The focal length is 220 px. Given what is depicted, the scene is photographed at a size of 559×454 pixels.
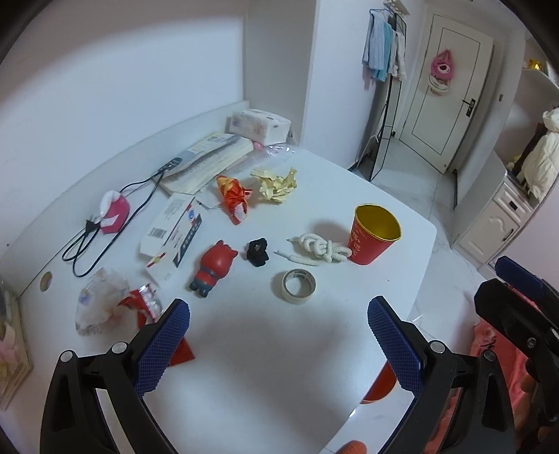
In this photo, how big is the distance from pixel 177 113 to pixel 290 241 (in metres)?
0.395

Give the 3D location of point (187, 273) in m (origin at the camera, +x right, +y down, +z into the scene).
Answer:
(-0.138, 0.068, 0.306)

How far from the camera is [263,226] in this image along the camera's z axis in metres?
0.376

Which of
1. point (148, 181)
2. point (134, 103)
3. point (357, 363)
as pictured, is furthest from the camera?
point (148, 181)

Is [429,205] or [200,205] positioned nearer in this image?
[200,205]

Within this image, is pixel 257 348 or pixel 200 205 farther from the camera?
pixel 200 205

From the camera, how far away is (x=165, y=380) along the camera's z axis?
0.199 metres

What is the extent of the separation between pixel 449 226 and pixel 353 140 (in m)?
1.123

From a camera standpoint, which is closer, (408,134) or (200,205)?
(200,205)

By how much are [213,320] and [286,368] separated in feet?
0.372

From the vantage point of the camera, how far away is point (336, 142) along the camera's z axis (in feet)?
4.094

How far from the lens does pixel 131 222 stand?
1.183ft

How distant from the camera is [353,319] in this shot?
276 mm

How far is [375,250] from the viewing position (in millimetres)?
300

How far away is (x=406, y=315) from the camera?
0.278 meters

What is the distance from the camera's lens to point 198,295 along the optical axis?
0.933ft

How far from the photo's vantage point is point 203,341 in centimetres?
24.2

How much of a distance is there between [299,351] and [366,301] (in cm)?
12.5

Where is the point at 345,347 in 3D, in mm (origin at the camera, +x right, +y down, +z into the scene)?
(88, 157, 249)

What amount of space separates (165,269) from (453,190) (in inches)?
110.36

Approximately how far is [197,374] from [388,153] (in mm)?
2625

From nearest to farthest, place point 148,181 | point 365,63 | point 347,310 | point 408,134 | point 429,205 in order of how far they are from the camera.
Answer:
point 347,310 < point 148,181 < point 365,63 < point 429,205 < point 408,134

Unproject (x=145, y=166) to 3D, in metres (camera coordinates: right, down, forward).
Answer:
(-0.300, -0.143, 0.416)
